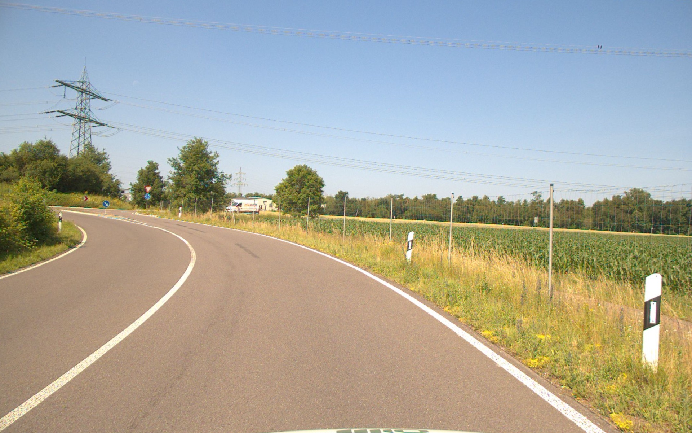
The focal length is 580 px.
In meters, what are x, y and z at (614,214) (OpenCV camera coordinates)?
(3.27, 0.01, 7.24)

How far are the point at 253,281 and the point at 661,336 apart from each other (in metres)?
8.71

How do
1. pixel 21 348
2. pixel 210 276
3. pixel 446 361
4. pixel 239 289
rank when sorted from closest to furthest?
pixel 446 361
pixel 21 348
pixel 239 289
pixel 210 276

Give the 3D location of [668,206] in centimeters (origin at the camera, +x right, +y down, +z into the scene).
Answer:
(340, -6, 625)

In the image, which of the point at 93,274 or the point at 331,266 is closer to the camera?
the point at 93,274

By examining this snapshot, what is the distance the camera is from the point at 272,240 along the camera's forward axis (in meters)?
27.5

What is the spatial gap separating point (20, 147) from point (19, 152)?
77 cm

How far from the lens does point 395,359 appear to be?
6.23m

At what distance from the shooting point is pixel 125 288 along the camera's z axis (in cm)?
1174

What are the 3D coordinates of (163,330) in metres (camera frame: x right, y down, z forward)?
(-2.49, 1.48, 7.70)

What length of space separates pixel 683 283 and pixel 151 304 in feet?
43.9

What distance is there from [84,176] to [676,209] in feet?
255

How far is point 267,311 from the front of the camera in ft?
29.6

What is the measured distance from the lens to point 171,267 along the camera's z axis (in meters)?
15.8

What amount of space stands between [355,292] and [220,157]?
59.6m

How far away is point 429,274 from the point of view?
13233 millimetres

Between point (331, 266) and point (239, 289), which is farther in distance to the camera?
point (331, 266)

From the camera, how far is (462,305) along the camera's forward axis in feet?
28.6

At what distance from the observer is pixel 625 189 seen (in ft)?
23.2

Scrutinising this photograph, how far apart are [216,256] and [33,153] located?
60.6m

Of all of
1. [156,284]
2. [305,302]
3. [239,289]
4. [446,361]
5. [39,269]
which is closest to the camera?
[446,361]

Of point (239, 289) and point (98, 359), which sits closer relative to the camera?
point (98, 359)

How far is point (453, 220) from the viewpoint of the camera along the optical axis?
13843mm
